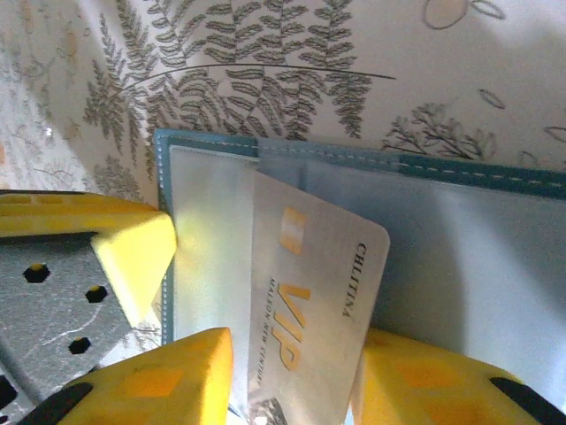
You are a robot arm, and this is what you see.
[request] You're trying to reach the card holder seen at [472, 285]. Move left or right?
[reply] right
